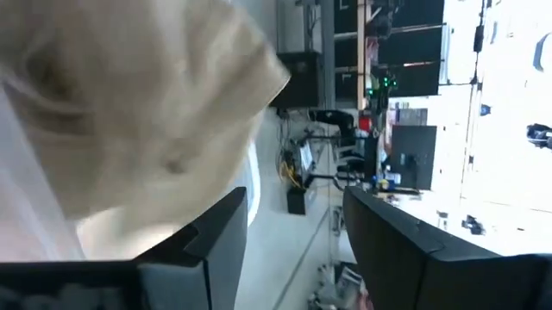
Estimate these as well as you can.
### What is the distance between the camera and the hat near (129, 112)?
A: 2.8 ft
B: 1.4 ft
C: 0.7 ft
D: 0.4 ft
C

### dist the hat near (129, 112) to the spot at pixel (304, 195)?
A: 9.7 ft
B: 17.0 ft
A

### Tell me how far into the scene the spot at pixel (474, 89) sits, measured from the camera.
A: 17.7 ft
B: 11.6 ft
B

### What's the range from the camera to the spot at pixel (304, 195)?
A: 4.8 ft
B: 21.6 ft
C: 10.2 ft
C

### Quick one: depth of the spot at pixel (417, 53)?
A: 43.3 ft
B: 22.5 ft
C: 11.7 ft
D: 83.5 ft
C

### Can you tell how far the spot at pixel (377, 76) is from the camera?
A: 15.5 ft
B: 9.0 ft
B

